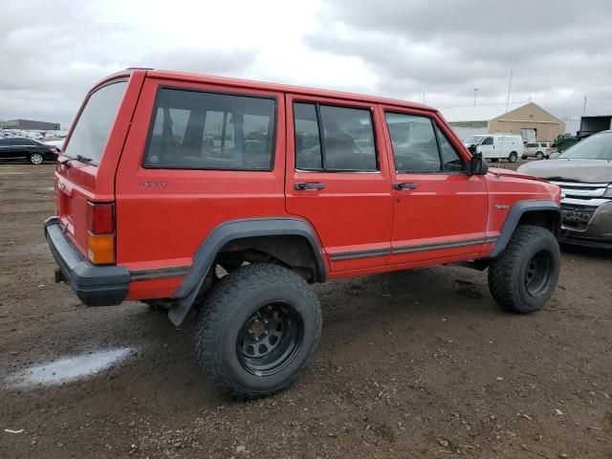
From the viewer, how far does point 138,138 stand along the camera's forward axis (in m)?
2.45

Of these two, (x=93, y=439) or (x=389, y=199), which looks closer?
(x=93, y=439)

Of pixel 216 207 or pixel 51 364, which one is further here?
pixel 51 364

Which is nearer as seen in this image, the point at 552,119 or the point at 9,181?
the point at 9,181

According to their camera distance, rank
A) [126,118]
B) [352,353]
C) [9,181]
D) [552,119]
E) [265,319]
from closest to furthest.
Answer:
1. [126,118]
2. [265,319]
3. [352,353]
4. [9,181]
5. [552,119]

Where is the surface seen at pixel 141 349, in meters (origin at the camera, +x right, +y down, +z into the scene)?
(-1.30, 0.94, 3.56)

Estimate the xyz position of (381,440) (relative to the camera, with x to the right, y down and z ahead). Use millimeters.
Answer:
(420, 1181, 2537)

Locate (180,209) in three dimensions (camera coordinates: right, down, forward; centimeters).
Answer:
(-70, -11, 253)

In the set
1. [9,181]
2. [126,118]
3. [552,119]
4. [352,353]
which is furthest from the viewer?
[552,119]

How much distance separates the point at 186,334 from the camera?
3807 mm

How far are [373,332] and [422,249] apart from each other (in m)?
0.87

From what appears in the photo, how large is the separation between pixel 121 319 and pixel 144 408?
1.48 metres

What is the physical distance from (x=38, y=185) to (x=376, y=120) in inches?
528

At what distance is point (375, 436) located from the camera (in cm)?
257

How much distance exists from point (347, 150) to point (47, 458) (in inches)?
101

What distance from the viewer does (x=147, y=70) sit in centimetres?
253

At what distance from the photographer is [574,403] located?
9.62 ft

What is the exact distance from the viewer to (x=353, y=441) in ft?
8.27

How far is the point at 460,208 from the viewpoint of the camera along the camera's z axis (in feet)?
12.5

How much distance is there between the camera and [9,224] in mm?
8031

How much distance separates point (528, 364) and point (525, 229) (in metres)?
1.41

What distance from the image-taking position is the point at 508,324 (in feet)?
13.6

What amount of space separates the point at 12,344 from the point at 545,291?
4.75 meters
